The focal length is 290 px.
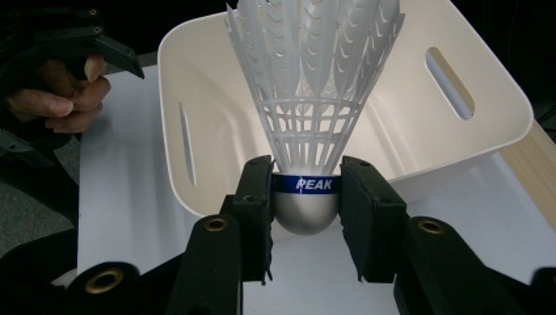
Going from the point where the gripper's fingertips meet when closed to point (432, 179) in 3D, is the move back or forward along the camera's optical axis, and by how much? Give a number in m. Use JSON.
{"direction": "forward", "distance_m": 0.106}

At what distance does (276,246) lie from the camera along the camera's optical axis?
12.06 inches

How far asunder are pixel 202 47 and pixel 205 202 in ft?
0.47

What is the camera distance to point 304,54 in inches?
3.10

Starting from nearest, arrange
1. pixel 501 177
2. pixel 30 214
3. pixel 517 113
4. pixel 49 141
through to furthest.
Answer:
pixel 517 113 → pixel 49 141 → pixel 501 177 → pixel 30 214

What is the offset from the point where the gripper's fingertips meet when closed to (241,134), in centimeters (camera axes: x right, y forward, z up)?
(-5.4, 24.7, 3.5)

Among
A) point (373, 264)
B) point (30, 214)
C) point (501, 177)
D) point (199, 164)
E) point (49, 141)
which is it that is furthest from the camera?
point (30, 214)

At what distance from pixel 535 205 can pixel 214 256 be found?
40.8cm

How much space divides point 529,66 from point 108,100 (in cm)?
154.6

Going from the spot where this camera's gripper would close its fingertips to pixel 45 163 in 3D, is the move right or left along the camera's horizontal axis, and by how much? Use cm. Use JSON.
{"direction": "left", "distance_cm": 16.7}

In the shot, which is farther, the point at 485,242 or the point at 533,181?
the point at 533,181

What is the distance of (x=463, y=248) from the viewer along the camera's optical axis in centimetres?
5.9

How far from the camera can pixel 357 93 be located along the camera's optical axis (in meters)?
0.09

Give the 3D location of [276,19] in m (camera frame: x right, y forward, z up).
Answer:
(0.000, 0.077, 0.037)

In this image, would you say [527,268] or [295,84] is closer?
[295,84]

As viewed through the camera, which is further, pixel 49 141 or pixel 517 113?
pixel 49 141

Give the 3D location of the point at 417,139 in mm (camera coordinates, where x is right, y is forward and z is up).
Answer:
(163, 330, 20)

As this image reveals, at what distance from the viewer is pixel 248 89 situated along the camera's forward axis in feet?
1.11

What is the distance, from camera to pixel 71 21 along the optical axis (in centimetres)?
23.5

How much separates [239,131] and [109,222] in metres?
0.18

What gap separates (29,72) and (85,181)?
0.15 metres

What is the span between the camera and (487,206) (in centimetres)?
32.2

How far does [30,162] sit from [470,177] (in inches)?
16.57

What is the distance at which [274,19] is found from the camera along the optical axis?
0.251 ft

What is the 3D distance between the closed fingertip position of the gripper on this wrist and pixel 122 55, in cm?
19.2

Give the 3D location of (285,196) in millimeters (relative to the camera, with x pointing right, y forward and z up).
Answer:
(2, 91, -12)

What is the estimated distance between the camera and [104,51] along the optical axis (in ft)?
0.76
